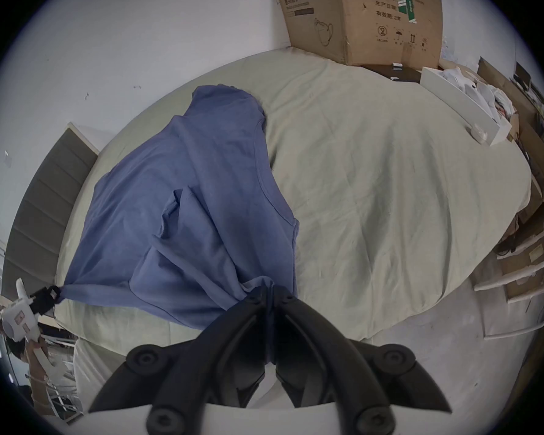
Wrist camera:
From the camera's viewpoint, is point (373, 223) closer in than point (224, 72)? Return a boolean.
true
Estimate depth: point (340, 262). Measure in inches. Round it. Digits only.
6
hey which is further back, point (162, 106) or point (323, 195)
point (162, 106)
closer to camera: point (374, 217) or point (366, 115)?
point (374, 217)
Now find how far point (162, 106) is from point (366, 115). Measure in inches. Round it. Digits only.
32
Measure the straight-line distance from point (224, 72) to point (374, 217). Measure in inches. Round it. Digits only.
33
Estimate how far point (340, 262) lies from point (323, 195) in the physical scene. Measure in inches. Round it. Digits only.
3
